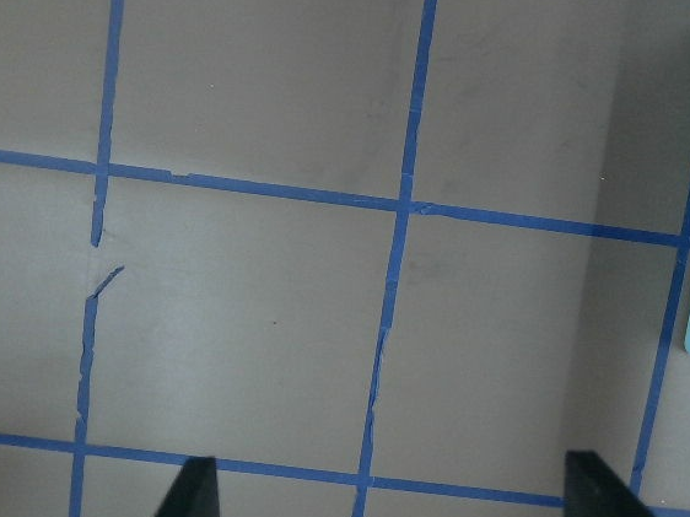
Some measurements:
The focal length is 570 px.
[request] In this picture, how far from the camera is the spot at (585, 297)?
[reply] approximately 478 millimeters
[request] What's the depth to the spot at (313, 232)?
[reply] approximately 469 millimeters
[request] Please give distance of the spot at (365, 402) from the spot at (585, 297).
[reply] approximately 206 millimeters
[request] Could you tell me how far apart the spot at (619, 452) and the spot at (295, 355) really are?
[reply] approximately 297 millimeters
